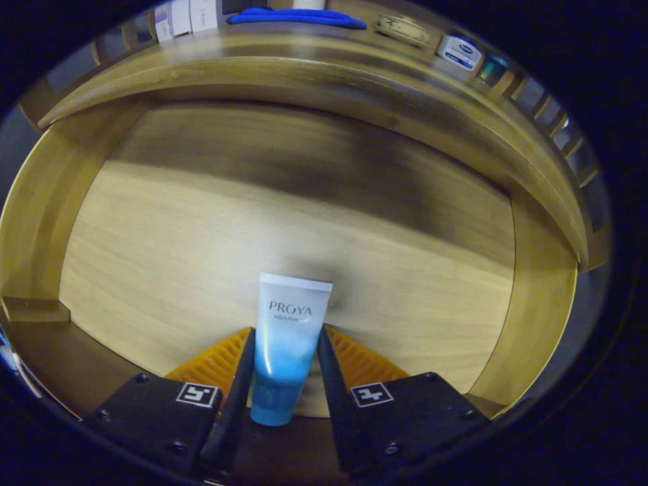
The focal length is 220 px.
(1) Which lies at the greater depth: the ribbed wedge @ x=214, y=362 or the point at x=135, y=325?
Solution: Of the ribbed wedge @ x=214, y=362 and the point at x=135, y=325, the one sitting further away is the point at x=135, y=325.
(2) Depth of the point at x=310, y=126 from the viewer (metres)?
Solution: The point at x=310, y=126 has a depth from the camera of 0.164 m.
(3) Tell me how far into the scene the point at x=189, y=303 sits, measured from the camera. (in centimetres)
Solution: The camera sees the point at x=189, y=303 at a depth of 12.5 cm.
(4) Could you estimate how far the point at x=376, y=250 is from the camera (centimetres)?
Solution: From the lens, the point at x=376, y=250 is about 15.5 cm away.
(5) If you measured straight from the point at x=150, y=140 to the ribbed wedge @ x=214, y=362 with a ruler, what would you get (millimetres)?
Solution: A string stretched from the point at x=150, y=140 to the ribbed wedge @ x=214, y=362 would measure 234 mm.
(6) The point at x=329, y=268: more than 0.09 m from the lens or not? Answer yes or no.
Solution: Yes
